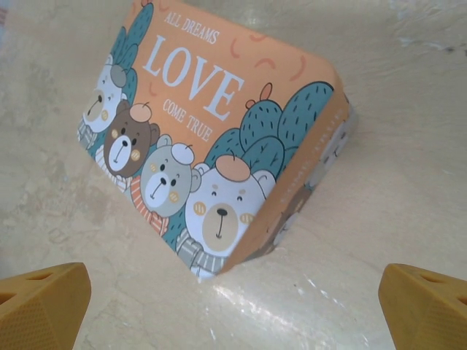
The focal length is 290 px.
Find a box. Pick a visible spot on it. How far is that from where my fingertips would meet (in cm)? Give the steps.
Where the fingertips would meet: pixel (237, 282), depth ≈ 9.4 cm
Box: pixel (216, 123), depth ≈ 15.6 cm
Forward = object depth − fingertip depth = 15.6 − 9.4 = 6.2 cm
Right of the fingertips ≈ -1.1 cm
Down from the fingertips ≈ -6.3 cm
Distance = √(forward² + right² + down²) = √(6.2² + (-1.1)² + (-6.3)²) = 8.9 cm
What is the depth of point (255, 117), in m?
0.143
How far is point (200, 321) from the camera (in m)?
0.238
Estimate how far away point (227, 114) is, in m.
0.153
